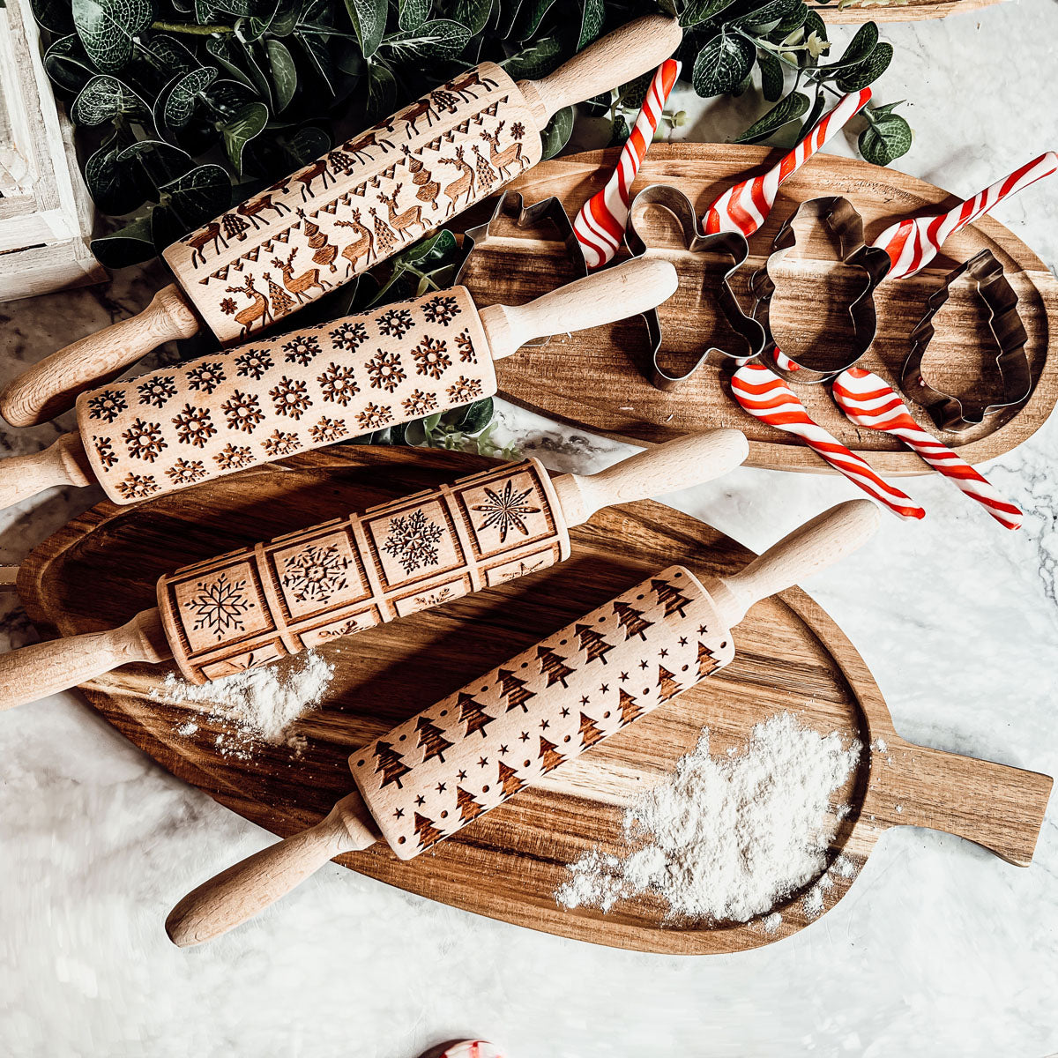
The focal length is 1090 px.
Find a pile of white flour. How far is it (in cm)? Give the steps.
Pixel: (726, 827)
Endpoints: (566, 905), (858, 756)
Size in pixels = sqrt((858 - 566)^2 + (905 - 756)^2) = 328 px
True size: about 14.6 cm
Distance from the camera = focal length * true size / size in pixels = 1090 * 14.6 / 328 = 48.5 cm
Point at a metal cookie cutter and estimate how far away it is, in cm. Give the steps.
Pixel: (724, 292)
Endpoints: (666, 184), (721, 355)
Size in pixels = sqrt((721 - 666)^2 + (355 - 184)^2) = 180 px
True size: about 8.2 cm
Distance from the camera = focal length * true size / size in pixels = 1090 * 8.2 / 180 = 49.7 cm
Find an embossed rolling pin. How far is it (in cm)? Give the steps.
Pixel: (525, 716)
Endpoints: (170, 933), (874, 510)
Size in pixels = sqrt((874 - 170)^2 + (933 - 510)^2) = 821 px
True size: about 33.1 cm
Distance from the camera = focal length * true size / size in pixels = 1090 * 33.1 / 821 = 43.9 cm
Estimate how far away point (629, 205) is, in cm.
49.2
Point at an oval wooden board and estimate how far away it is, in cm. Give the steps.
Pixel: (470, 646)
Endpoints: (26, 580), (1040, 816)
Size in pixels = sqrt((1040 - 26)^2 + (816 - 580)^2) = 1041 px
True size: about 45.7 cm
Distance from the camera = focal length * true size / size in pixels = 1090 * 45.7 / 1041 = 47.9 cm
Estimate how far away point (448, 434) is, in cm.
49.2
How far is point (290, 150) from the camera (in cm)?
46.7
